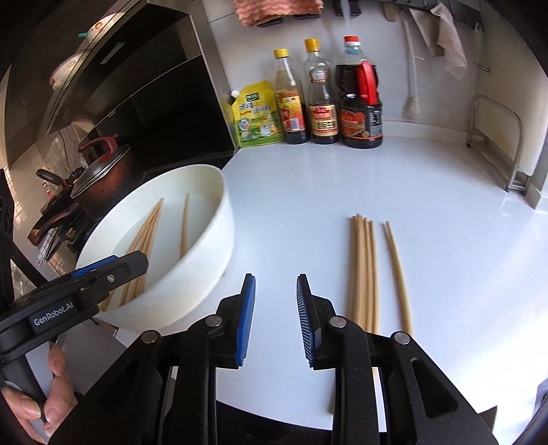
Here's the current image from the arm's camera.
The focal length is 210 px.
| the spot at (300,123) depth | 44.4 cm. |
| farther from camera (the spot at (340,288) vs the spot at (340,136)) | The spot at (340,136). |
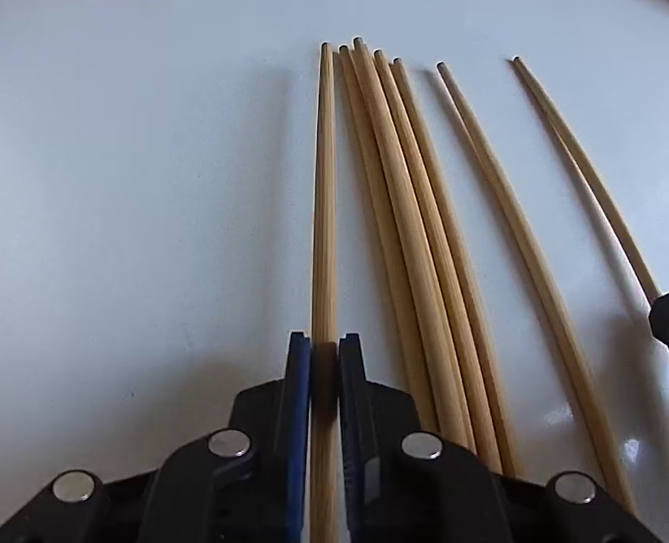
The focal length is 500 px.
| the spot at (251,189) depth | 16.9 cm. |
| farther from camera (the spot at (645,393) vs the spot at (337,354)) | The spot at (645,393). |
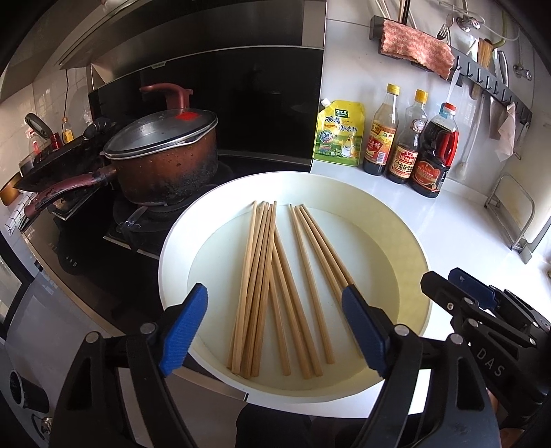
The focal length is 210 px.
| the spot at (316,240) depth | 27.9 cm. |
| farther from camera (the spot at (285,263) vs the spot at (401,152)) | The spot at (401,152). |
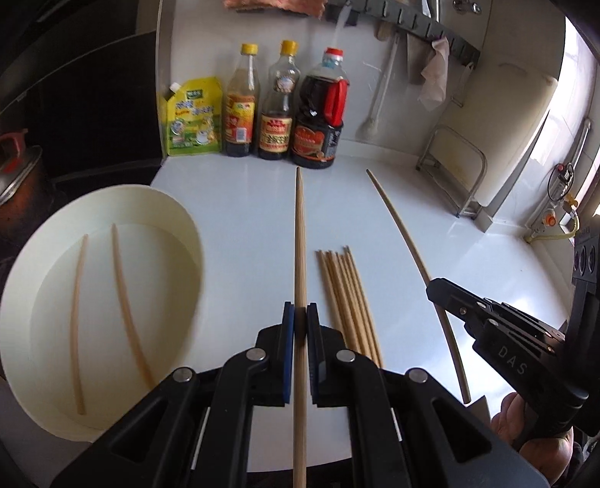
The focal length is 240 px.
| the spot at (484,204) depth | 40.2 cm. |
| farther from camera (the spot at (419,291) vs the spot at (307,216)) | The spot at (307,216). |
